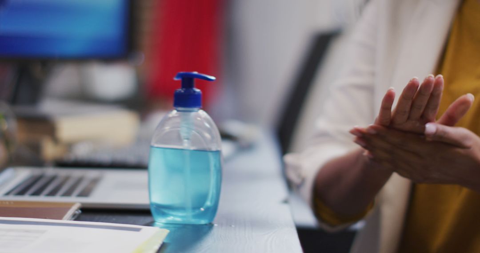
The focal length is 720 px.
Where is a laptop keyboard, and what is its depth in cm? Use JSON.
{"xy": [55, 185], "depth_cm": 94.3}
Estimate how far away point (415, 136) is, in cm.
85.4
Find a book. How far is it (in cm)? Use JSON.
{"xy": [73, 126], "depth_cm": 128.8}
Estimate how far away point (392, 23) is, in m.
1.113
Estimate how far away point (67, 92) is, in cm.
160.3
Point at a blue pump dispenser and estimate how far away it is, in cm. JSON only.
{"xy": [186, 160], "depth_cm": 81.8}
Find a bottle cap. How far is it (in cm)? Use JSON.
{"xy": [189, 89], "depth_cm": 80.7}
